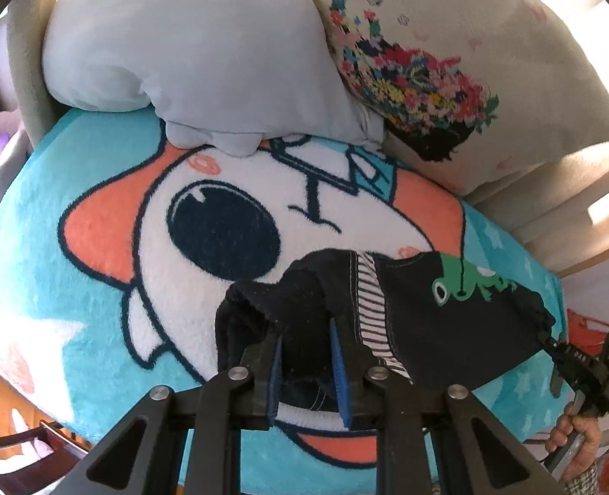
Which one is less deep in the scene, the spot at (108, 395) or the spot at (493, 355)? -> The spot at (108, 395).
How far does the spot at (177, 163) lie from the point of view of this shot? A rough figure will do. -> 0.22 m.
In this picture, how far from the camera is the spot at (336, 145)? A rough figure will do. -> 0.29 m.
Which is the more distant of the spot at (217, 260) and the spot at (474, 367)? -> The spot at (474, 367).
Give me the direct distance from the spot at (177, 163) to the spot at (217, 260). A rough figure will do. -> 0.11 m.
Can you tell how far the spot at (340, 65) is from the camera? A rough figure will do. -> 0.21 m.
